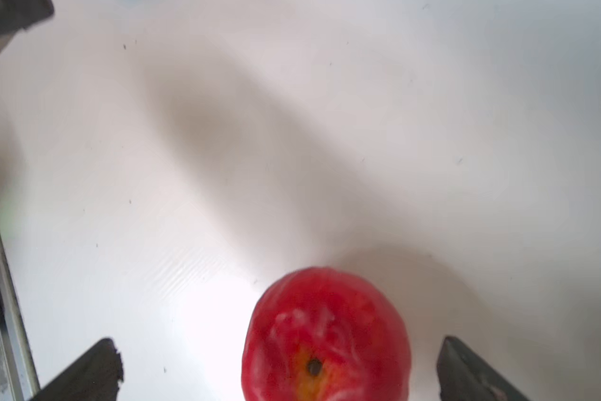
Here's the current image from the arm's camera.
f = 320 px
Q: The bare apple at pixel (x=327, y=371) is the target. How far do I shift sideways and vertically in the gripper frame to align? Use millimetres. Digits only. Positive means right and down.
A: 20, 27
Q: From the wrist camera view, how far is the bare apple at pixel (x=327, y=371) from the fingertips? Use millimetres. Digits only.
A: 37
